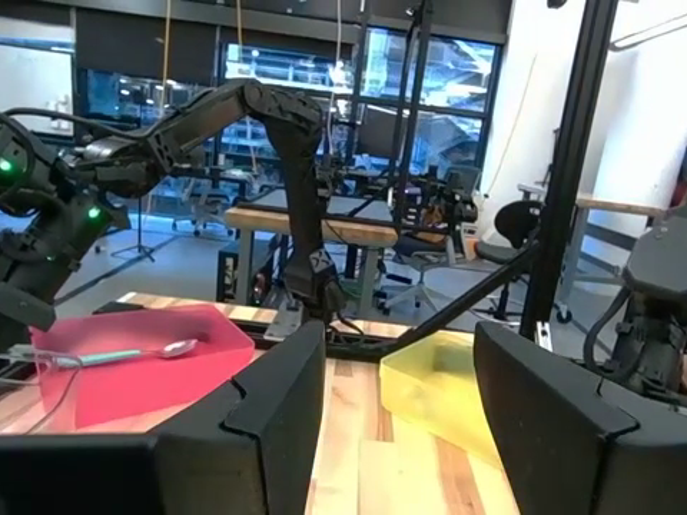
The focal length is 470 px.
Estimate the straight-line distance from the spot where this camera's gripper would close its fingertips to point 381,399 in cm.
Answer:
56.3

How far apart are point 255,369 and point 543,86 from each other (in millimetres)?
4509

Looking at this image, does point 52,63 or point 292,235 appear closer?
point 292,235

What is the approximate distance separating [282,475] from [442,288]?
365.6 centimetres

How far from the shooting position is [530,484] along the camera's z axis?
0.078 meters

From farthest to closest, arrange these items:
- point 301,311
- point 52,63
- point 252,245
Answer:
point 52,63, point 252,245, point 301,311

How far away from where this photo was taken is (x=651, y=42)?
3.642m

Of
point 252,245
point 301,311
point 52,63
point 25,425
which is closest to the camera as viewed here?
point 25,425

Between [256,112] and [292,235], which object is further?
[292,235]

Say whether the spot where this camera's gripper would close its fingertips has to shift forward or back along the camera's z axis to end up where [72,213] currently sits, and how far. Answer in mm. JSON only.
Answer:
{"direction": "forward", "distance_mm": 348}

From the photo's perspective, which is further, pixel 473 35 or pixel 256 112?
pixel 473 35

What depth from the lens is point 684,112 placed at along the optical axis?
365.7 cm

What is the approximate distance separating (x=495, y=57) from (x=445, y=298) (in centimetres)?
229.4

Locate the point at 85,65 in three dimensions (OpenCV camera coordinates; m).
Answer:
(-2.309, -1.722, 4.199)

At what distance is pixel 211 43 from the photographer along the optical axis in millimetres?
4138

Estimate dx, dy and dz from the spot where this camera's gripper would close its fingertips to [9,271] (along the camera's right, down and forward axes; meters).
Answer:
(-0.317, -0.008, 0.317)

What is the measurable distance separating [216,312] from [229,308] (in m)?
0.182

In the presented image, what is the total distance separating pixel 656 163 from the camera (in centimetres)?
373.5

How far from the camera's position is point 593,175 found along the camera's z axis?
407.2 cm

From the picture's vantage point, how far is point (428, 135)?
14.000 feet

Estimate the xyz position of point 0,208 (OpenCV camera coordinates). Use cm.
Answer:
(-31.0, -4.5, 42.5)

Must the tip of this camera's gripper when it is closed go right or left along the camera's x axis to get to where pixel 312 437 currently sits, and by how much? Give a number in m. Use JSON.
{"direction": "left", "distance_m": 0.019}

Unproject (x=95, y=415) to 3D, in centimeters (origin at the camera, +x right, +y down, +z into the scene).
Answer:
(-28.5, 18.2, 53.5)

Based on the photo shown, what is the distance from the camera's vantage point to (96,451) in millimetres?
36

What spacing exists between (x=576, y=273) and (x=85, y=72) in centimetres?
461.4

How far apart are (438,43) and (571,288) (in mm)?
2466

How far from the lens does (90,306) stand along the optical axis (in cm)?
278.8
